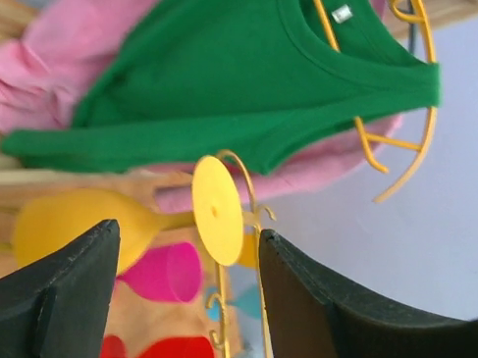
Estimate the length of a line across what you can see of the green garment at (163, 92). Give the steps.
Actual size ≈ 45.8 cm
Opposite edges: (11, 154), (371, 8)
Size in the image = sqrt((371 - 11)^2 + (154 - 8)^2) = 388 px
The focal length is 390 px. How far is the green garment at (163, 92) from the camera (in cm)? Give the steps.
Distance from the camera = focal length * actual size / size in the image = 390 * 45.8 / 388 = 46.0 cm
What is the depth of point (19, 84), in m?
0.497
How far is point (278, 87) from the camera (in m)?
0.441
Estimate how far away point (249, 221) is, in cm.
32.0
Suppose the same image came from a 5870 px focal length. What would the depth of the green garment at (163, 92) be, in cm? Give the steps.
Distance from the camera = focal length * actual size / size in the image = 5870 * 45.8 / 388 = 692.9 cm
